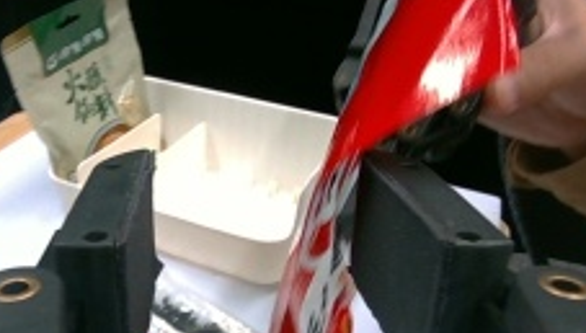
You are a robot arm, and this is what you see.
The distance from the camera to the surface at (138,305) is 3 inches.
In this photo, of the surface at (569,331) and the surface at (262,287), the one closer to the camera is the surface at (569,331).
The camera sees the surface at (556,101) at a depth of 11 inches.
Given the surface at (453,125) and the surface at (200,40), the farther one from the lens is the surface at (200,40).
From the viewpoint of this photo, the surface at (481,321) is 3 inches away.
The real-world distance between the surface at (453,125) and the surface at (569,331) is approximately 7 inches.
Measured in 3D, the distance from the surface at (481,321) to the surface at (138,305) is 2 inches.
